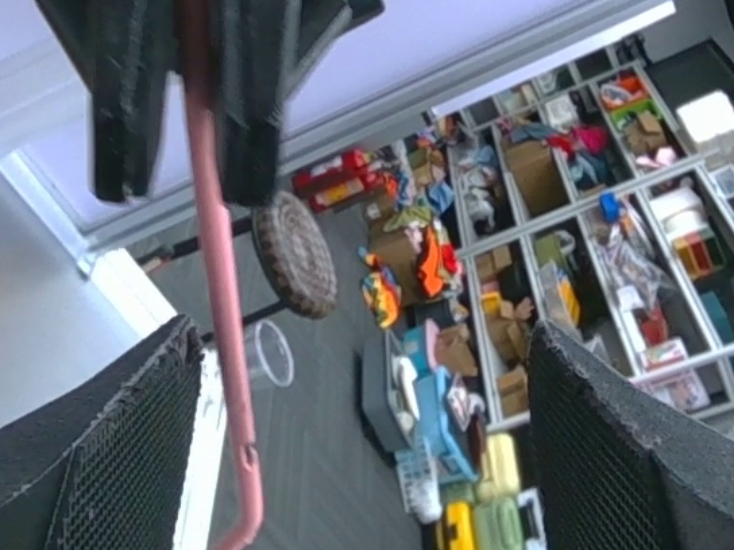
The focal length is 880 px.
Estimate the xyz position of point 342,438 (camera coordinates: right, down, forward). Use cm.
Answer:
(-10.6, 66.9, 367.8)

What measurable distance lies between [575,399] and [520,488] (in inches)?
166.76

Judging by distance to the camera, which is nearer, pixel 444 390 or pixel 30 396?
pixel 30 396

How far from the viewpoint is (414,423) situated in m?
4.15

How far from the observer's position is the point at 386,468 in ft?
13.23

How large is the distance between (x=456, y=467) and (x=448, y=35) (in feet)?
11.43

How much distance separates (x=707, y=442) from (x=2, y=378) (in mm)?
797

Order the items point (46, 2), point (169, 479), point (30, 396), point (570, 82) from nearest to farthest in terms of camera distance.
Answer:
1. point (169, 479)
2. point (46, 2)
3. point (30, 396)
4. point (570, 82)

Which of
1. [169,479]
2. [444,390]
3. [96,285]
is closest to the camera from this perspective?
[169,479]

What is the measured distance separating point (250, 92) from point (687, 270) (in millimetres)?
5073

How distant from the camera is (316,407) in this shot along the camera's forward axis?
3.56m

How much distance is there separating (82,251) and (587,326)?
4.34m

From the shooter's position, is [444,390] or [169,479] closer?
[169,479]

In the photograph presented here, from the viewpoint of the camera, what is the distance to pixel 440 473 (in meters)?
4.14

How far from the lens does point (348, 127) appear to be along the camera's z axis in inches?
35.72

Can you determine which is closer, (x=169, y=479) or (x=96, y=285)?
(x=169, y=479)

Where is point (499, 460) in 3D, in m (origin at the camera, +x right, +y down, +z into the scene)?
(0.633, 0.880, 4.273)

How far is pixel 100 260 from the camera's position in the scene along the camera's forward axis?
1.00 m

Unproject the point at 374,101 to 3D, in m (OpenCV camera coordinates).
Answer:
(0.007, -0.181, 0.899)

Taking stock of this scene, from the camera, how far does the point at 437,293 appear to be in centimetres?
494.0

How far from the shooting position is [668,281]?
4851 millimetres

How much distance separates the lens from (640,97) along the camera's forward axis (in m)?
5.29

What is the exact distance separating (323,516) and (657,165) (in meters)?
3.00
